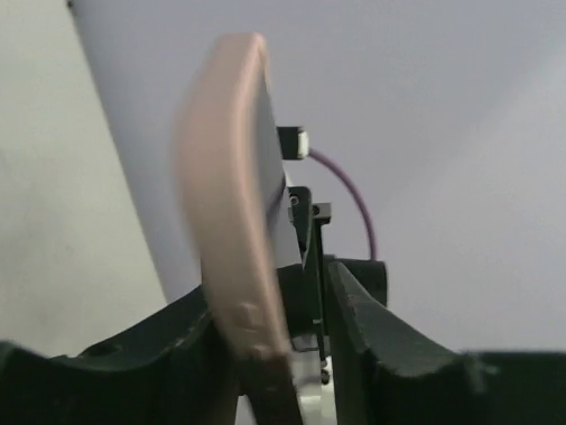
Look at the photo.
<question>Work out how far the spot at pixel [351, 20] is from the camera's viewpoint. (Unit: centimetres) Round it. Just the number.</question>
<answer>70</answer>
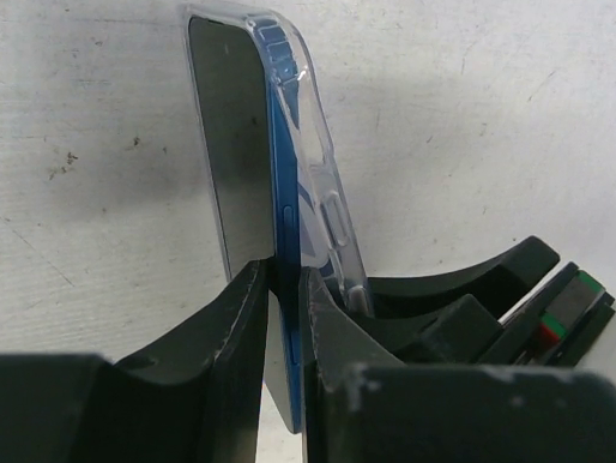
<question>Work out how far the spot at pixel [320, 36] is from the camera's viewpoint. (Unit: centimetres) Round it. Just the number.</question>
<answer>19</answer>
